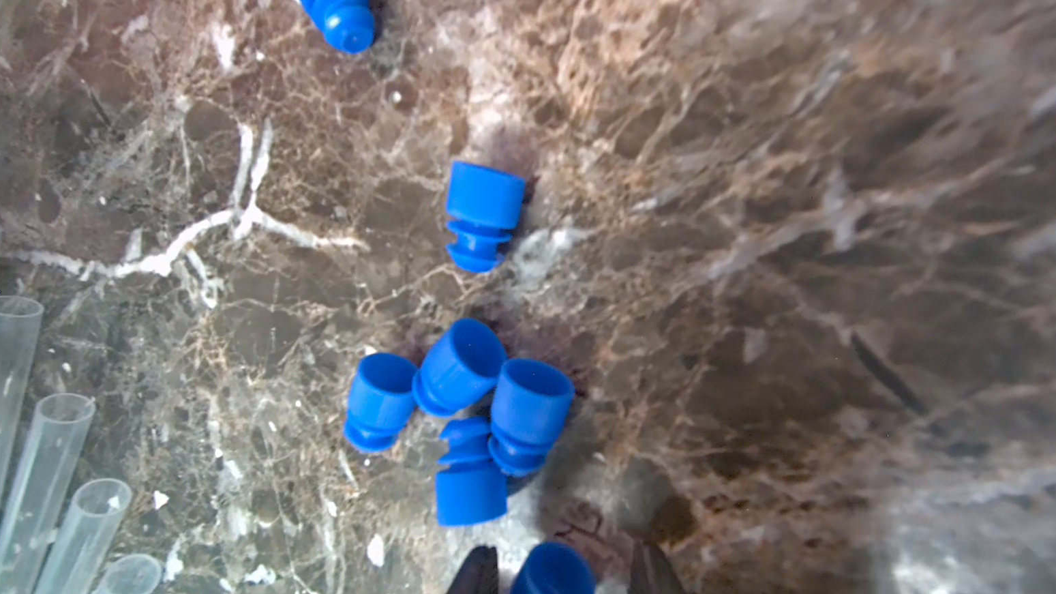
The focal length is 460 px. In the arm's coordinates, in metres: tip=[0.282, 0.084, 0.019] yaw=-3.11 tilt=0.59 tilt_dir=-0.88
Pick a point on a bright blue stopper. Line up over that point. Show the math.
Bright blue stopper: pixel (552, 591)
Where the gripper would land: (560, 567)
Gap right in the picture ~ 0.001 m
Gap up in the picture ~ -0.002 m
Picture right, in the arm's axes = (cos(yaw), sin(yaw)) = (cos(-3.11), sin(-3.11)) = (-1.000, -0.032)
Picture up, in the arm's axes = (-sin(yaw), cos(yaw)) = (0.032, -1.000)
Move = gap right * picture right + gap up * picture up = 0.001 * (-1.000, -0.032) + (-0.002) * (0.032, -1.000) = (-0.001, 0.002) m
Goal = tip + move = (0.282, 0.084) + (-0.001, 0.002) = (0.281, 0.086) m
Distance to move = sqrt((-0.001)**2 + 0.002**2) = 0.002 m
Lined up already (within 0.02 m)? 0.002 < 0.02, so yes
